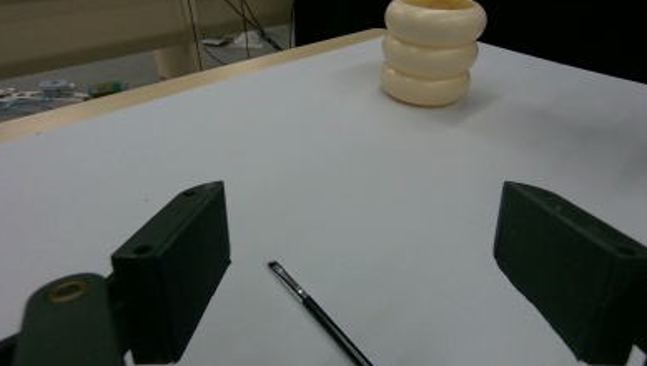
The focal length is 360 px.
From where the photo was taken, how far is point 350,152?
0.324 meters

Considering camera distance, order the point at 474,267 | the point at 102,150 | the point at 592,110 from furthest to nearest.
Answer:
1. the point at 592,110
2. the point at 102,150
3. the point at 474,267

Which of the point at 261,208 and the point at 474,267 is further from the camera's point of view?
the point at 261,208

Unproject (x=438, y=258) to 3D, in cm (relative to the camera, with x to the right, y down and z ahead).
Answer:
(7.4, 4.8, 23.0)

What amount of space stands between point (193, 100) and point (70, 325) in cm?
37.6

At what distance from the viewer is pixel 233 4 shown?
1593 millimetres

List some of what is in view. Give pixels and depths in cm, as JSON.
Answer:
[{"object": "paintbrush", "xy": [323, 318], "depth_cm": 19.4}]

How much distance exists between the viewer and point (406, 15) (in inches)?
13.67

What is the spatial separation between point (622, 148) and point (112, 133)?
48.7cm

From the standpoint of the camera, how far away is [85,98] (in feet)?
5.770

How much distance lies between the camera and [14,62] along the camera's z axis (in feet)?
4.066

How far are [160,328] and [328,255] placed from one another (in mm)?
164

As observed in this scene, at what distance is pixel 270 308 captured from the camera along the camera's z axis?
199 mm

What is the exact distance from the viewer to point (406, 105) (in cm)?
40.1

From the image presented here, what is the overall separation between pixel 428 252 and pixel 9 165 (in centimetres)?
33.3

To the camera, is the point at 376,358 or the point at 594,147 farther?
the point at 594,147

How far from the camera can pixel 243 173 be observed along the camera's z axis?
0.295m

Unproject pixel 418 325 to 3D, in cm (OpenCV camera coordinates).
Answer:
(5.1, 7.6, 19.3)
